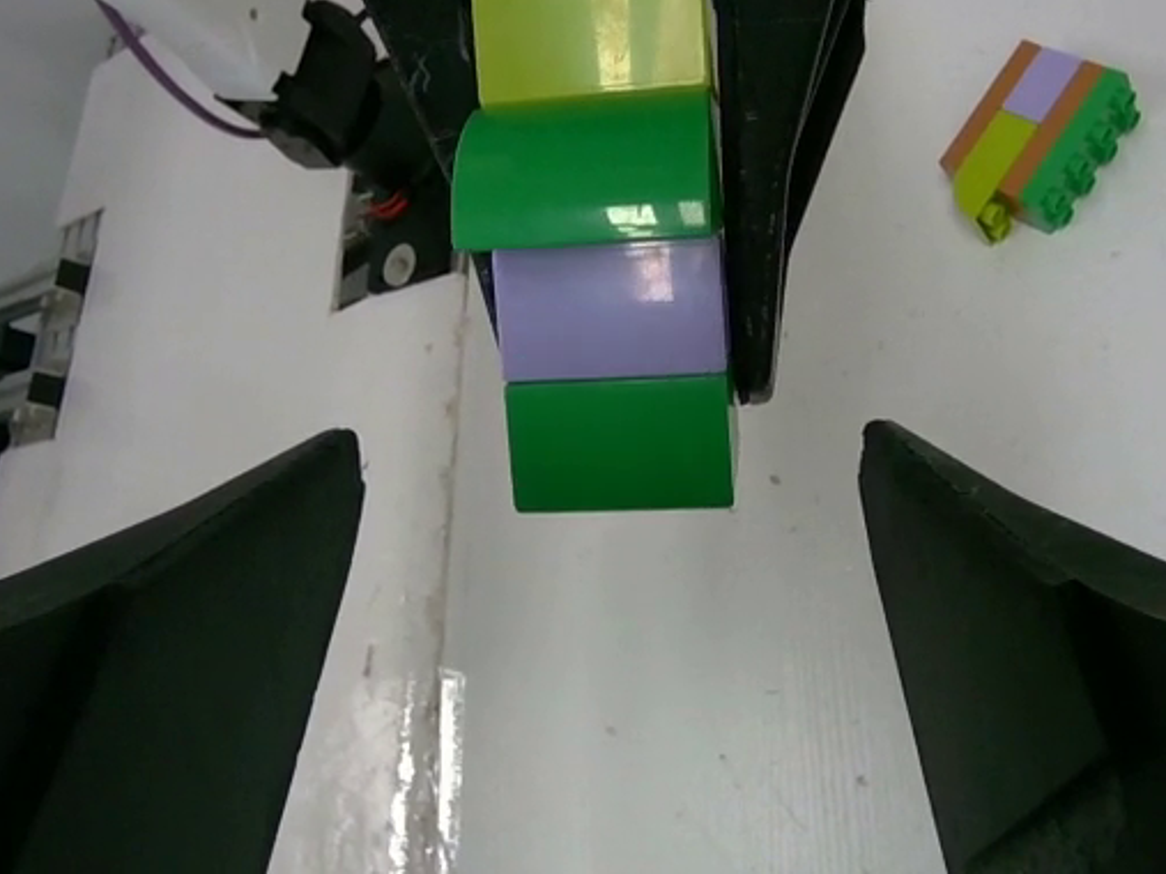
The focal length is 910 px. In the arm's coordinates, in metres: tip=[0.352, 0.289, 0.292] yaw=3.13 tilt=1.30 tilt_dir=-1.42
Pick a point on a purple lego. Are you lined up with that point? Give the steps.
Purple lego: at (587, 311)
Spot straight below the gripper: (972, 586)
Offset right in the image: about 0.014 m (measured parallel to the ground, though from here the point appears left of the landing spot)
Offset up in the image: about 0.011 m
Image right, in the arm's axes = (cos(yaw), sin(yaw)) = (cos(3.13), sin(3.13)) = (-1.000, 0.012)
Image up, in the arm's axes = (-sin(yaw), cos(yaw)) = (-0.012, -1.000)
Move = offset right * image right + offset up * image up = 0.014 * (-1.000, 0.012) + 0.011 * (-0.012, -1.000) = (-0.014, -0.011) m
Target = tip + move = (0.352, 0.289) + (-0.014, -0.011) = (0.338, 0.278) m
Length of the move = sqrt((-0.014)^2 + (-0.011)^2) = 0.018 m
Lined up (within 0.02 m)? 0.018 < 0.02, so yes
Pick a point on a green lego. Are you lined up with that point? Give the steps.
Green lego: at (594, 442)
Spot straight below the gripper: (972, 586)
Offset right in the image: about 0.008 m (measured parallel to the ground, though from here the point appears left of the landing spot)
Offset up in the image: about -0.004 m
Image right, in the arm's axes = (cos(yaw), sin(yaw)) = (cos(3.13), sin(3.13)) = (-1.000, 0.012)
Image up, in the arm's axes = (-sin(yaw), cos(yaw)) = (-0.012, -1.000)
Move = offset right * image right + offset up * image up = 0.008 * (-1.000, 0.012) + (-0.004) * (-0.012, -1.000) = (-0.008, 0.004) m
Target = tip + move = (0.352, 0.289) + (-0.008, 0.004) = (0.344, 0.293) m
Length of the move = sqrt((-0.008)^2 + 0.004^2) = 0.009 m
Lined up (within 0.02 m)? 0.009 < 0.02, so yes
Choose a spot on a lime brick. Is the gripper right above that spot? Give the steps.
Lime brick: at (594, 21)
Spot straight below the gripper: (972, 586)
Offset right in the image: about 0.025 m (measured parallel to the ground, though from here the point appears left of the landing spot)
Offset up in the image: about 0.045 m
Image right, in the arm's axes = (cos(yaw), sin(yaw)) = (cos(3.13), sin(3.13)) = (-1.000, 0.012)
Image up, in the arm's axes = (-sin(yaw), cos(yaw)) = (-0.012, -1.000)
Move = offset right * image right + offset up * image up = 0.025 * (-1.000, 0.012) + 0.045 * (-0.012, -1.000) = (-0.026, -0.045) m
Target = tip + move = (0.352, 0.289) + (-0.026, -0.045) = (0.326, 0.244) m
Length of the move = sqrt((-0.026)^2 + (-0.045)^2) = 0.052 m
Lined up (within 0.02 m)? 0.052 >= 0.02, so no
